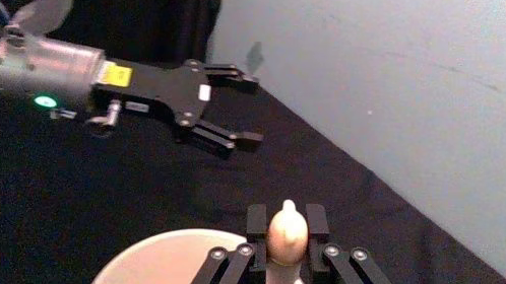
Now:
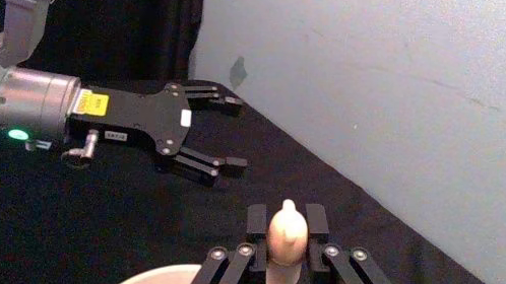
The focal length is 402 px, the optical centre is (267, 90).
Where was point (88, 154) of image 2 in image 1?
[110, 122]
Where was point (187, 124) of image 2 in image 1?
[205, 98]
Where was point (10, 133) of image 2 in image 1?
[38, 99]
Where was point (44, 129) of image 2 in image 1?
[69, 97]
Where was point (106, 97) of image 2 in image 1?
[128, 70]
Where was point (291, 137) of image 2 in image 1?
[305, 122]
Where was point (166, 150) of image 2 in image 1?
[184, 122]
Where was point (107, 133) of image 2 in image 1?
[128, 103]
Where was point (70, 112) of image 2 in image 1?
[94, 81]
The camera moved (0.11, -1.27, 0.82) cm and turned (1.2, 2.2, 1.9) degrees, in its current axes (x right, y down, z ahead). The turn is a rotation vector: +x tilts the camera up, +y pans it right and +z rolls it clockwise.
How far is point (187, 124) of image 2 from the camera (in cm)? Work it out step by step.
Same point in image 1: (205, 98)
Lens distortion: small
Without the rotation = (205, 98) rotated by (-1.2, -2.2, -1.9) degrees = (189, 109)
Disparity in y = 109 - 124 = -15 px
Pixels from centre = 109 - 90 = 19 px
Depth = (focal length * move down - pixels from centre * move ahead) / disparity = (402 * (-1.27) - 19 * 0.82) / (-15) = (-510.54 - 15.58) / (-15) = -526.12 / (-15) = 35.1 cm
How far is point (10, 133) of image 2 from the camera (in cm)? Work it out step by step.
Same point in image 1: (38, 99)
Lens distortion: small
Without the rotation = (38, 99) rotated by (-1.2, -2.2, -1.9) degrees = (17, 116)
Disparity in y = 116 - 133 = -17 px
Pixels from centre = 116 - 90 = 26 px
Depth = (focal length * move down - pixels from centre * move ahead) / disparity = (402 * (-1.27) - 26 * 0.82) / (-17) = (-510.54 - 21.32) / (-17) = -531.86 / (-17) = 31.3 cm
